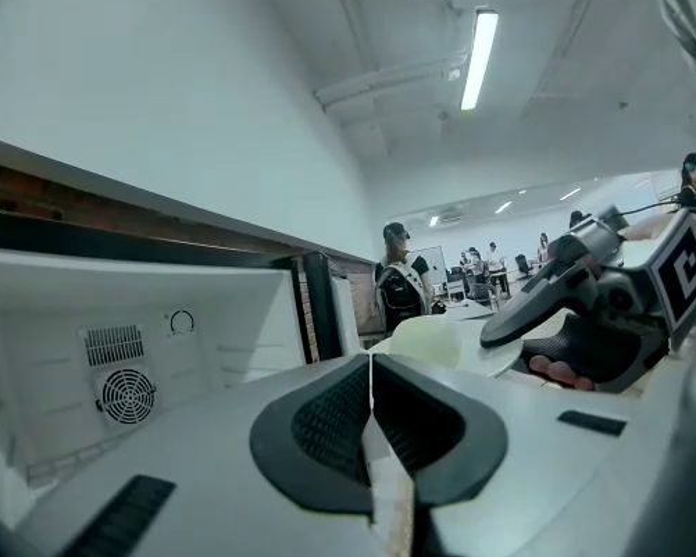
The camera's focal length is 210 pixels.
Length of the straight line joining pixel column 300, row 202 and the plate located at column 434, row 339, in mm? 1003
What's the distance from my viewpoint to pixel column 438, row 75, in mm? 1193
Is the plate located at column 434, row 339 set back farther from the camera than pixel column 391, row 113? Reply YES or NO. NO
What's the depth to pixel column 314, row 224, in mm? 1159
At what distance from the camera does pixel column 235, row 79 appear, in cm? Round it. 55
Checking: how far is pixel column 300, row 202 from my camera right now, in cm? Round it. 102
